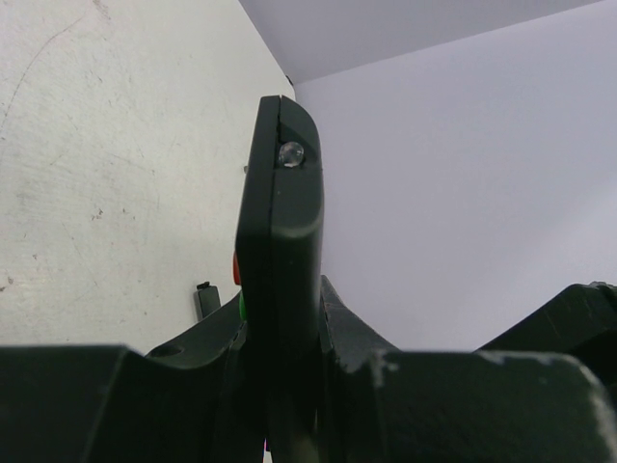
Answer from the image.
- Compute the depth of the black remote control near (280,217) in camera coordinates.
- about 64 mm
- Distance, point (196,231) to point (596,403)?
- about 372 mm
- Out of point (283,346) and point (119,133), which is closer in?
- point (283,346)
